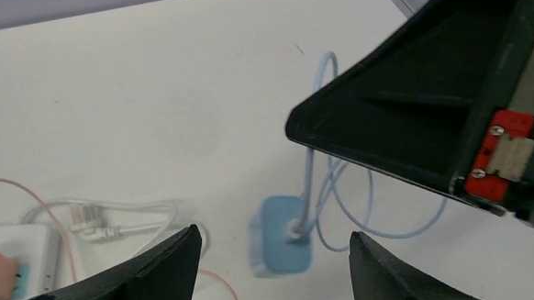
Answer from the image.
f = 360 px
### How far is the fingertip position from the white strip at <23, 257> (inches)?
approx. 13.1 inches

